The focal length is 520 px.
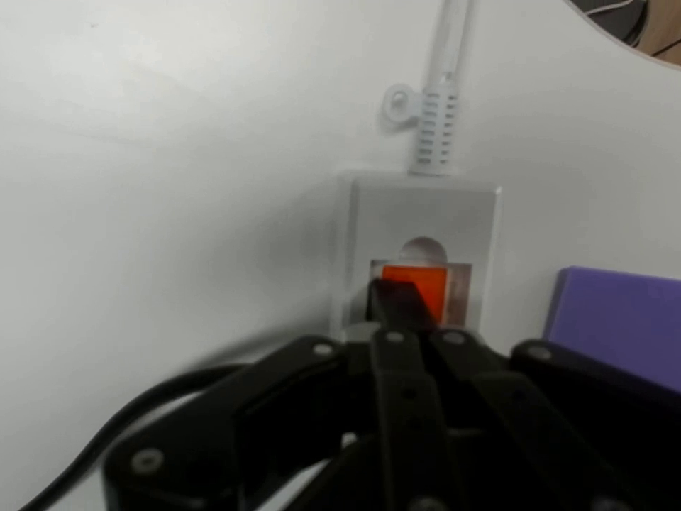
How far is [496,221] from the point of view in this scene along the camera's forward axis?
16.7 cm

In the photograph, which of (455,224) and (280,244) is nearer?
(455,224)

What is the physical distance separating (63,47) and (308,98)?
0.287 feet

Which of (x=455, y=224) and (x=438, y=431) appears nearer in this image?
(x=438, y=431)

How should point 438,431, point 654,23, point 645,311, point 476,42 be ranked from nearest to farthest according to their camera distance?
point 438,431
point 476,42
point 645,311
point 654,23

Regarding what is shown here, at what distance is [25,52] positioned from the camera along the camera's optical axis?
174 millimetres

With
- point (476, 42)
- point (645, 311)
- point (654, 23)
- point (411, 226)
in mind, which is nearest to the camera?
point (411, 226)

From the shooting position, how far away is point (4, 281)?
0.190m

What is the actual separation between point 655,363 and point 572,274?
0.182 ft

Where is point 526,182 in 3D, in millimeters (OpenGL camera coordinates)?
(71, 28, -206)

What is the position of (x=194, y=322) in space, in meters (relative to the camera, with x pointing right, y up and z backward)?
(-0.058, -0.026, -0.201)

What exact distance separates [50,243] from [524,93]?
0.610 feet

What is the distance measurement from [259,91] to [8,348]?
0.456 ft

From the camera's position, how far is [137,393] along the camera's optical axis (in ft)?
0.672

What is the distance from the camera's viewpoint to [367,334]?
16.0 cm

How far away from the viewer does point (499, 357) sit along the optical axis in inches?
5.19

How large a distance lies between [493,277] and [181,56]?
14.5 centimetres

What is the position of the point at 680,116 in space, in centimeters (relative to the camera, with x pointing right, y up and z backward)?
(12.8, 5.3, -20.7)

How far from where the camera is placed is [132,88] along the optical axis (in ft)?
0.594

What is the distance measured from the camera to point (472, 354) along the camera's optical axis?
0.124 meters

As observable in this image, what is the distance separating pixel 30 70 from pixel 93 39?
0.025m

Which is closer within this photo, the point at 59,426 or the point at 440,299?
the point at 440,299

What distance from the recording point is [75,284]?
19.3cm
